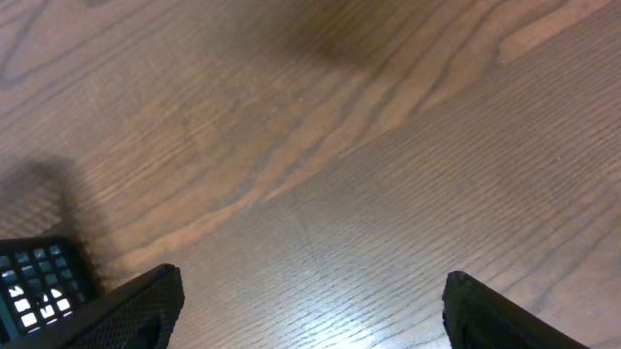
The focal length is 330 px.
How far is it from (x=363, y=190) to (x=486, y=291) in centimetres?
19.2

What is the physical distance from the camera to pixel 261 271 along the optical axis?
0.284m

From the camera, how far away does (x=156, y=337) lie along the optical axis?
3.28 inches

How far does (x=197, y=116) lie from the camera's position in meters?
0.294

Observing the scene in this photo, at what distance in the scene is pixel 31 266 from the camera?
264 millimetres

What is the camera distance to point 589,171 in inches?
9.50

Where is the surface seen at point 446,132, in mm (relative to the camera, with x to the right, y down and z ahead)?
(108, -34, 259)

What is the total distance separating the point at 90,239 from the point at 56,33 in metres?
0.206

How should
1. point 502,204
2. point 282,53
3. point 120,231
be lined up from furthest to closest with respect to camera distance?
point 120,231 > point 282,53 > point 502,204

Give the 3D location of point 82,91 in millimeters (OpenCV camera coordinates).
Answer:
(-222, -81, 314)

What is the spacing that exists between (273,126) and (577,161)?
0.239 meters

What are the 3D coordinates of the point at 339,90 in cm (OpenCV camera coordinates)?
(2.4, -7.1, 27.3)

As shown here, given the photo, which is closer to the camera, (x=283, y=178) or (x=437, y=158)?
(x=437, y=158)

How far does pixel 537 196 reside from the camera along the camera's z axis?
248 millimetres

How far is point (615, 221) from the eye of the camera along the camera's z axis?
9.39 inches

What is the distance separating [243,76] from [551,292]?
0.303m

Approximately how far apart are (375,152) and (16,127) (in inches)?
14.06

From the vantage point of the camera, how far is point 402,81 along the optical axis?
26.4 centimetres

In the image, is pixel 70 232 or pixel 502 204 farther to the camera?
pixel 70 232

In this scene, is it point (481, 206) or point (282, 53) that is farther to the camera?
point (282, 53)

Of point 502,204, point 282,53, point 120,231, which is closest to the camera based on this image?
point 502,204

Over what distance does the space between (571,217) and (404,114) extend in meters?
0.148

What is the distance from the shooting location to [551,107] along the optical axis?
246mm
